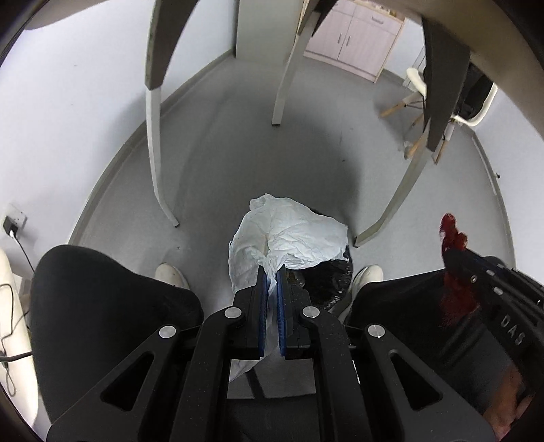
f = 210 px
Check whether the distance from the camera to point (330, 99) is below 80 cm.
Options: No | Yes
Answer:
No
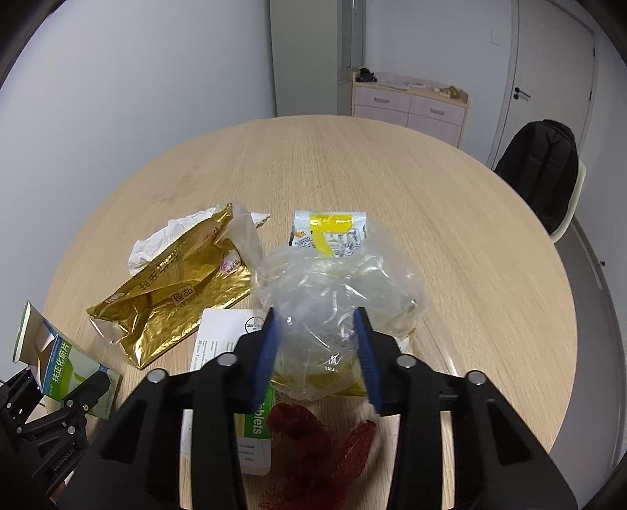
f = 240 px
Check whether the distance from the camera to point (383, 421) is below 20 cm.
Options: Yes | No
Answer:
Yes
